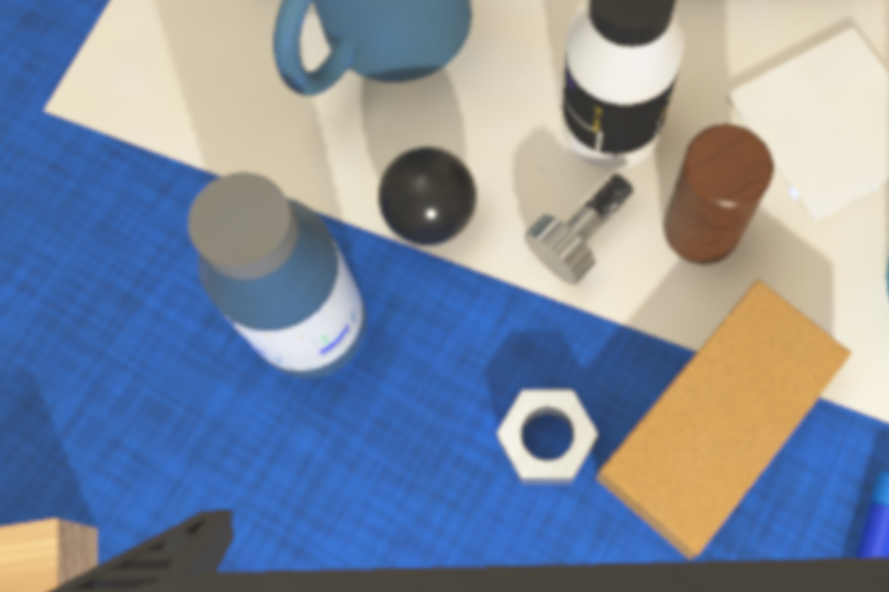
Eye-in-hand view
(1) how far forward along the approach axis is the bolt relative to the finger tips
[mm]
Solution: 280
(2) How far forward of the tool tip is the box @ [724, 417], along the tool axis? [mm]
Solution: 248
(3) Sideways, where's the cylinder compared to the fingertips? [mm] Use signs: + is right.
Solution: 50
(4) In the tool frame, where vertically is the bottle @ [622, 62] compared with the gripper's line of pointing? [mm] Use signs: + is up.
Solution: 54
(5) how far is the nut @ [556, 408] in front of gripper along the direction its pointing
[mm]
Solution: 259
